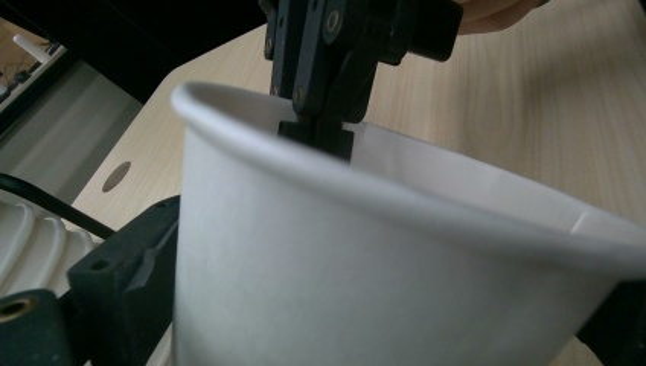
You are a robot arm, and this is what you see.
Q: Work out how far the cup wall seen at column 366, row 275 is from the point at column 63, row 226. Answer in m.
A: 0.173 m
Q: Please compute the straight-line distance between the point at column 284, row 252 and the point at column 235, row 246. Answer in m.
A: I'd say 0.008 m.
Q: Is the cup wall seen at column 366, row 275 further back in the scene than the point at column 157, row 173? (yes/no)
A: no
Q: Hey, which is nearer the camera, the point at column 156, row 235 or the point at column 235, row 246?
A: The point at column 235, row 246 is closest.
Q: How much distance separates the camera from the point at column 284, row 252 in m?
A: 0.044 m, roughly.
Q: quick q: the point at column 232, row 66 under 0.2 m from the cam? (yes/no)
A: no
Q: If I'm looking through this camera, how far away is the point at column 63, row 226 in m?
A: Somewhere near 0.156 m.
